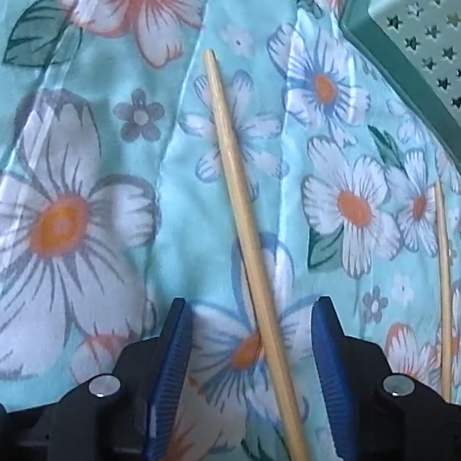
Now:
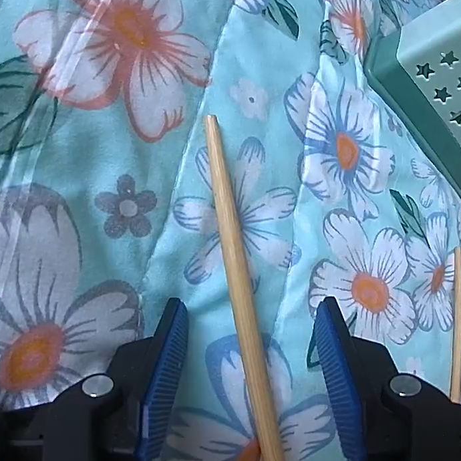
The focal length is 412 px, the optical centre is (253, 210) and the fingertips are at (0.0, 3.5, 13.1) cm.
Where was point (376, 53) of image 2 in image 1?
[351, 10]
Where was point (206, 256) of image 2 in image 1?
[213, 159]
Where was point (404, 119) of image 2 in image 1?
[378, 66]
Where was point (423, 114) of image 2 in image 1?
[396, 63]
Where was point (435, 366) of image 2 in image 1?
[424, 287]
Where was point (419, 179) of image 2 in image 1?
[395, 117]
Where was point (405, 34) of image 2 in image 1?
out of view
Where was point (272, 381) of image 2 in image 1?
[273, 280]
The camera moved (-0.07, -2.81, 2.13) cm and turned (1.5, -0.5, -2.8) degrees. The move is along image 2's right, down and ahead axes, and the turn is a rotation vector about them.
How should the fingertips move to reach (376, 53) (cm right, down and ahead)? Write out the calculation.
Match in image 1: (351, 10)
Lens distortion: too large to triangulate
Estimated depth ≈ 22.9 cm
Right of the camera ≈ 7.5 cm
Down from the camera ≈ -9.5 cm
From the fingertips = (right, down, depth) - fingertips = (7.5, -9.5, 22.9) - (0.0, 3.5, 13.1) = (7.5, -13.0, 9.8) cm
If I closed now, would that point be between the fingertips? no
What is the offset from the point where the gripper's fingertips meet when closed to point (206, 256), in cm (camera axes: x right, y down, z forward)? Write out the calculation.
Match in image 1: (213, 159)
Lens distortion: small
Without the rotation = (213, 159) rotated by (-1.5, 0.5, 2.8) degrees = (219, 168)
Shift in y = 168 - 256 = -88 px
Pixels from centre = 168 - 210 = -42 px
Depth = (focal length * move down - pixels from centre * move ahead) / shift = (412 * (-2.81) - (-42) * 2.13) / (-88) = (-1157.72 - (-89.46)) / (-88) = -1068.26 / (-88) = 12.1 cm
Right of the camera = (x - centre x) * depth / focal length = (206 - 253) * 12.1 / 412 = -1.4 cm
Down from the camera = (y - centre y) * depth / focal length = (256 - 210) * 12.1 / 412 = 1.4 cm
From the fingertips = (right, down, depth) - fingertips = (-1.4, 1.4, 12.1) - (0.0, 3.5, 13.1) = (-1.4, -2.1, -1.0) cm
If I closed now, would that point be between the fingertips? no
